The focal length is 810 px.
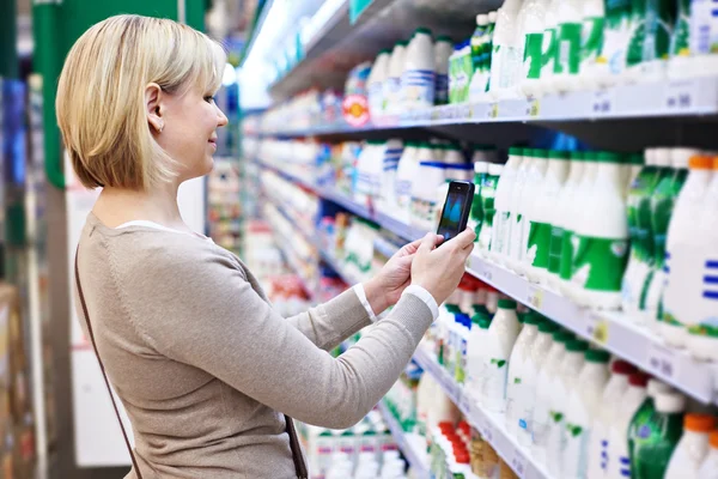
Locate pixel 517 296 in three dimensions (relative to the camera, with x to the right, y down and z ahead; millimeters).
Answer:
(321, 115, 1646)

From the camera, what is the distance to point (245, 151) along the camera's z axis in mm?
13781

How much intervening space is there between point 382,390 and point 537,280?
0.37m

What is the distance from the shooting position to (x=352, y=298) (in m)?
1.98

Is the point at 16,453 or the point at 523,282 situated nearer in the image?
the point at 523,282

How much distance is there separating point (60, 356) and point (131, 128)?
3.08 m

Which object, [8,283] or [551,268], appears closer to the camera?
[551,268]

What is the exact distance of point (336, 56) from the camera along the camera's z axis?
4398 mm

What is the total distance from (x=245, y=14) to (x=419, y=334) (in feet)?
24.6

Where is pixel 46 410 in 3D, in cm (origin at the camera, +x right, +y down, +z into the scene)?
(-190, 104, 494)

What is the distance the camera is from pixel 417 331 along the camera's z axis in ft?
5.25

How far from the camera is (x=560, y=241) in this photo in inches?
58.5

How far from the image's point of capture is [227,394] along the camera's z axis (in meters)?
1.56

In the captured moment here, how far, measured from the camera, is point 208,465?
5.15 feet

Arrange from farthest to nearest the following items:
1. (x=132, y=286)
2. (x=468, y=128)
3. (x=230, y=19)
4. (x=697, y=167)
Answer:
(x=230, y=19) → (x=468, y=128) → (x=132, y=286) → (x=697, y=167)

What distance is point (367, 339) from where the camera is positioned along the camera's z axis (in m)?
1.58

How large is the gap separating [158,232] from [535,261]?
2.38ft

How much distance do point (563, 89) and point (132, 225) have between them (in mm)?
827

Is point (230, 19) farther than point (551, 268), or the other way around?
point (230, 19)

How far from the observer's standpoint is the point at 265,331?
56.7 inches

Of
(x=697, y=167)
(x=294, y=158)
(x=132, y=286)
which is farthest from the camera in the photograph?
(x=294, y=158)

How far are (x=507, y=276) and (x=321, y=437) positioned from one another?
170 centimetres

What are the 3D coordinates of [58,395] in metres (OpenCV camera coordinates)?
(-1.58, 0.82, 4.26)
